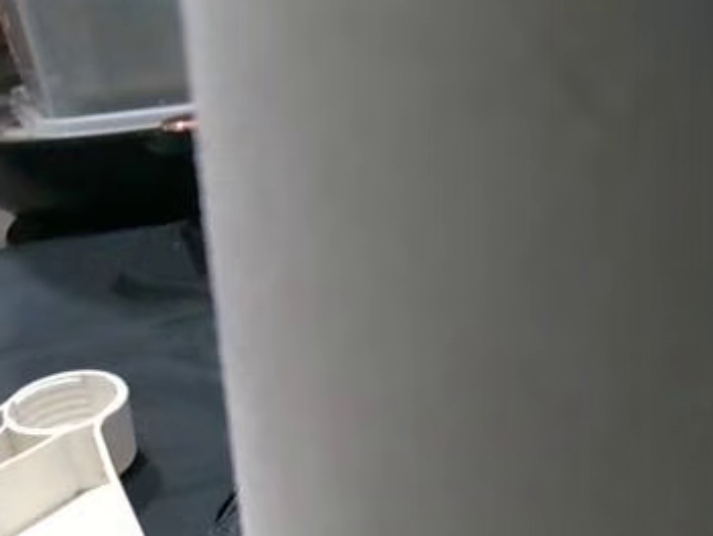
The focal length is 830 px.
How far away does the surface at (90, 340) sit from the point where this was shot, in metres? approximately 0.490 m
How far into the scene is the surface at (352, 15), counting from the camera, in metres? approximately 0.040 m
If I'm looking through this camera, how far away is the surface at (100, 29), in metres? approximately 0.643 m
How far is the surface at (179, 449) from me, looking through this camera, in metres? approximately 0.380 m
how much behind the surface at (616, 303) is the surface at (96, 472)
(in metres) approximately 0.312 m
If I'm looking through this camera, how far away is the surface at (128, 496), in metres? approximately 0.350 m
